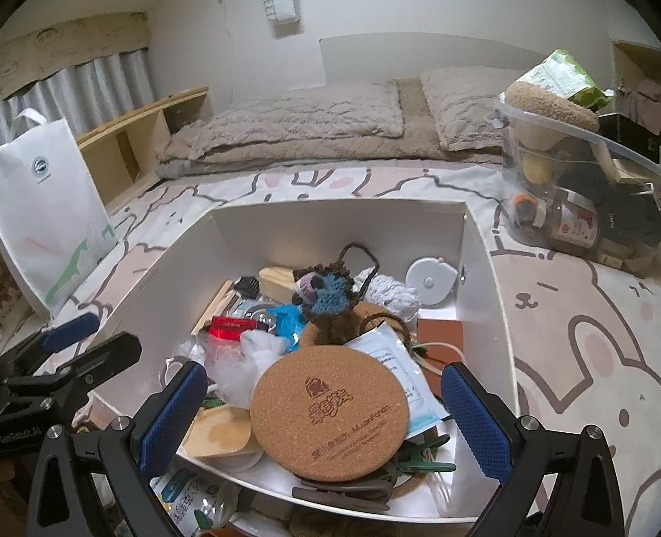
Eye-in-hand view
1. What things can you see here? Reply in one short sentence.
A white box of small odds and ends, a clear plastic bin, a white bag, pillows and black gripper fingers with blue pads are on or around a bed.
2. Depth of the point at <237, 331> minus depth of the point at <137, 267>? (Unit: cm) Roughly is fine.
-22
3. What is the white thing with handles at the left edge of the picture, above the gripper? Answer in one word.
Bag
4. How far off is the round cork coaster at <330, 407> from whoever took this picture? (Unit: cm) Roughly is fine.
15
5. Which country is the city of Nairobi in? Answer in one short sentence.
Nairobi is in Kenya.
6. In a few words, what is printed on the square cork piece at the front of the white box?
It's round, with a dark logo and writing.
